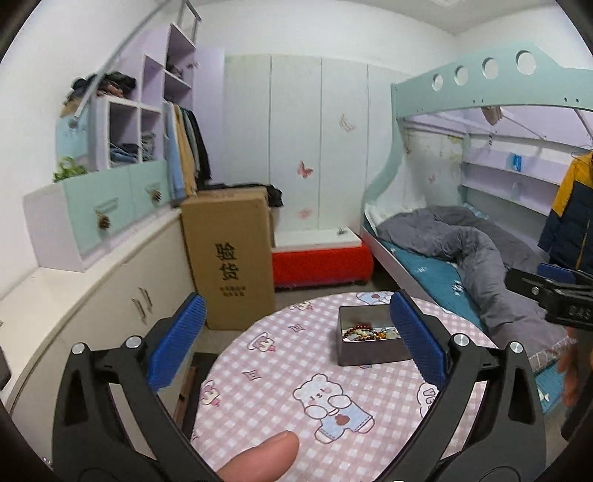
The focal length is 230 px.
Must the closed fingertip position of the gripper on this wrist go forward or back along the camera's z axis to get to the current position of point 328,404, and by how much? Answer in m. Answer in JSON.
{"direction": "forward", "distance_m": 0.139}

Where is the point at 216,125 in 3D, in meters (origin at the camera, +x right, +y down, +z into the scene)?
(-0.600, -0.757, 1.486)

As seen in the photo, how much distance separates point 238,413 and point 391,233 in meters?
1.497

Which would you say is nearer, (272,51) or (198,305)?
(198,305)

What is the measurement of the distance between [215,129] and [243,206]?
2.704 feet

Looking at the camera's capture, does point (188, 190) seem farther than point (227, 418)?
Yes

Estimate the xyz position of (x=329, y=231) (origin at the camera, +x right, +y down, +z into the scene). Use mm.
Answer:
(254, 19, 1863)

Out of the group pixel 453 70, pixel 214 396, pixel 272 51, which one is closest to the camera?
pixel 214 396

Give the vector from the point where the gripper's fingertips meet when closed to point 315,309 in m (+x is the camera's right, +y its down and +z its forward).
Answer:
(0.040, 0.147, 0.364)

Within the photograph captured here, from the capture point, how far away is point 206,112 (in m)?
1.436

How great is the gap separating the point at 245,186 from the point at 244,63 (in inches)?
39.45

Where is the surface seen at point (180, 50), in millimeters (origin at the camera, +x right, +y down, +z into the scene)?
(-892, -1342, 1159)

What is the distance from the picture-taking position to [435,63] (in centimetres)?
151.1

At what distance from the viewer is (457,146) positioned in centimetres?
178.6

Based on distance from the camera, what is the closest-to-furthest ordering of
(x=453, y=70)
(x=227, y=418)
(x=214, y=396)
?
(x=227, y=418)
(x=214, y=396)
(x=453, y=70)

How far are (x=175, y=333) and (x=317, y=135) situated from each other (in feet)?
5.852

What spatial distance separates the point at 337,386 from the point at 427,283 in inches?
37.13

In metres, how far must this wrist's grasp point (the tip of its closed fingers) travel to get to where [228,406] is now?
0.289

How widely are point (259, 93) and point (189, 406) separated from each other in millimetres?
2043

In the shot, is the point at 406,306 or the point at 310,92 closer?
the point at 406,306

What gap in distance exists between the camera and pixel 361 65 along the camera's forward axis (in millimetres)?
1498

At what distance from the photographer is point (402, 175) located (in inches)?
72.45

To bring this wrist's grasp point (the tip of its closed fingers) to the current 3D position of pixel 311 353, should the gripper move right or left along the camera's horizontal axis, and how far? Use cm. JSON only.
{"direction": "right", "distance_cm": 2.3}

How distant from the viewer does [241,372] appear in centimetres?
32.8

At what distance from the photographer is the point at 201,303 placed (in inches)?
4.19

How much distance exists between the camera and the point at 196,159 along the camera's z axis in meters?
1.338

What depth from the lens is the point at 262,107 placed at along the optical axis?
5.107ft
